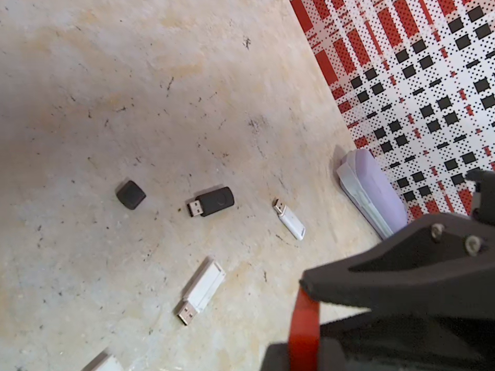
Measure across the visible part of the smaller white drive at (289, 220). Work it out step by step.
Real size: about 5.7 cm
Edges: (273, 200), (303, 237)
Size in the image = sqrt((303 - 273)^2 + (237 - 200)^2) = 48 px
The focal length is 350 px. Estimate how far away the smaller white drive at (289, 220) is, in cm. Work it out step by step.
Distance = focal length * real size / size in the image = 350 * 5.7 / 48 = 41.6 cm
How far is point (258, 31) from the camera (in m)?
0.518
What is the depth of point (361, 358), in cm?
11.8
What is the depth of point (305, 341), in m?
0.093
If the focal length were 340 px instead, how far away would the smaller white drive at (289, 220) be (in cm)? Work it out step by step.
Distance = focal length * real size / size in the image = 340 * 5.7 / 48 = 40.4 cm
